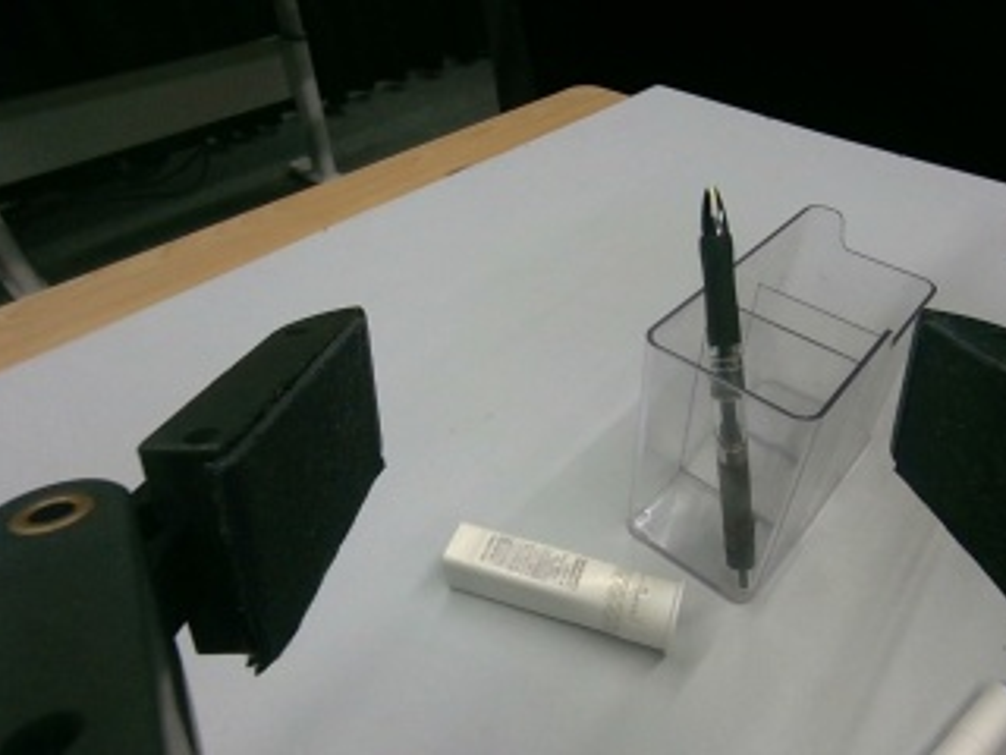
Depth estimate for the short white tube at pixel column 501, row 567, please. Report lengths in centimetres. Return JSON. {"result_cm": 24.7}
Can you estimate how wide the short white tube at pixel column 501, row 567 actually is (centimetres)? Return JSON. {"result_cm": 2.3}
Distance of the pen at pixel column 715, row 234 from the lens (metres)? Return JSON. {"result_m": 0.230}
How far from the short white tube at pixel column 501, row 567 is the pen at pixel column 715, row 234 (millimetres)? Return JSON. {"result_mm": 140}
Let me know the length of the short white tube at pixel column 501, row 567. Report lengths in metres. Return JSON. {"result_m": 0.085}
